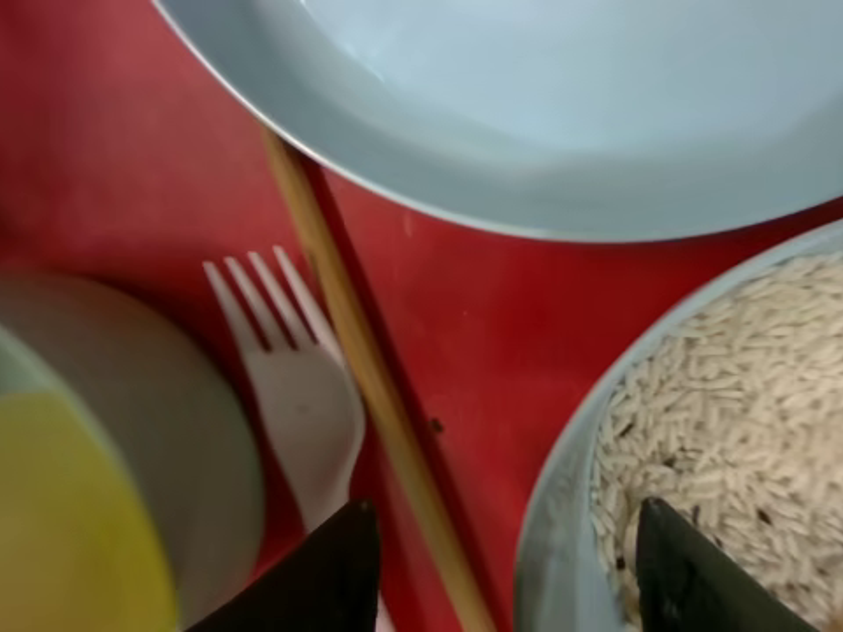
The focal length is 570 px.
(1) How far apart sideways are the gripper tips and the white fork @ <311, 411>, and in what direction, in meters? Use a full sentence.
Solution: Taken left-right from the claw, the white fork @ <311, 411> is located 0.047 meters left.
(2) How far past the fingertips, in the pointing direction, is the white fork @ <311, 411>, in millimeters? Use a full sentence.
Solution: Along the tool axis, the white fork @ <311, 411> sits beyond the tool tip by 41 millimeters.
